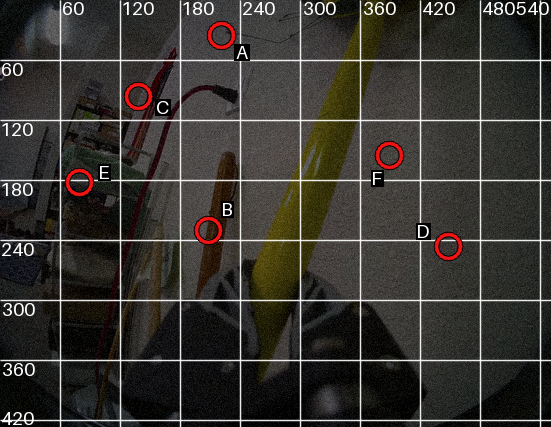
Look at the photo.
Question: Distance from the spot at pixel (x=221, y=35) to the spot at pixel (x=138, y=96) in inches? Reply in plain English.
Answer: Looks like 111.4 inches.

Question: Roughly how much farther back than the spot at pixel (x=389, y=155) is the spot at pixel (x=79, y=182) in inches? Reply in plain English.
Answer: Estimated 15.2 inches.

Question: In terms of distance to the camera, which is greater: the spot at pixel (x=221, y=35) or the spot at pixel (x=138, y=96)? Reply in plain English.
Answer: The spot at pixel (x=138, y=96) is further.

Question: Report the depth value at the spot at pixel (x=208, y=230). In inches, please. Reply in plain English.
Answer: Depth: 13.6 inches.

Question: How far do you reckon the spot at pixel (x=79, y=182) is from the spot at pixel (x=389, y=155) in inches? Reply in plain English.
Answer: It's about 34.0 inches.

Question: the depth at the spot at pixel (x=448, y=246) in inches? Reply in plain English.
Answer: Close to 6.4 inches.

